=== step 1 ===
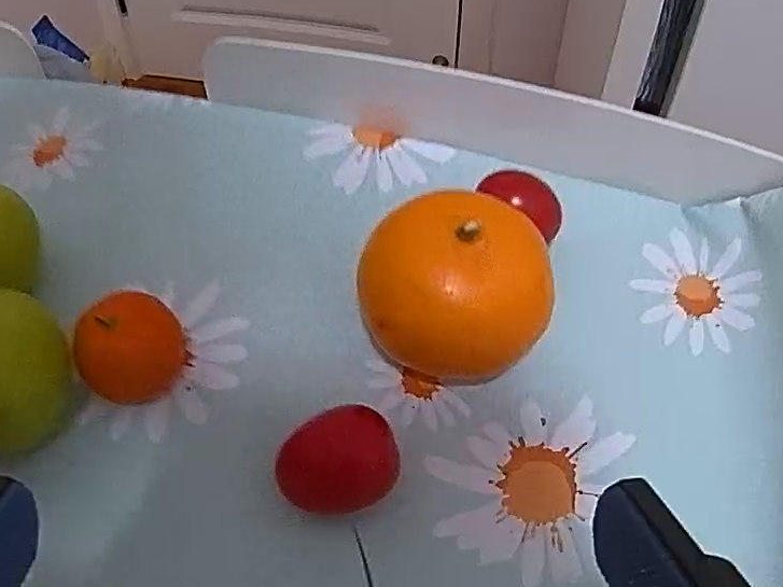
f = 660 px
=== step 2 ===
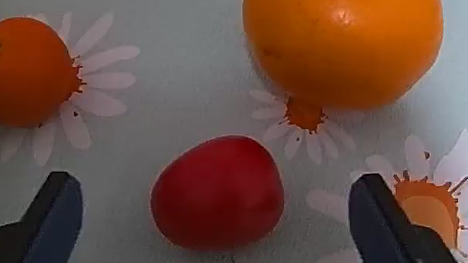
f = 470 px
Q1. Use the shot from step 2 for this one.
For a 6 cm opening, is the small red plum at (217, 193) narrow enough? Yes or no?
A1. yes

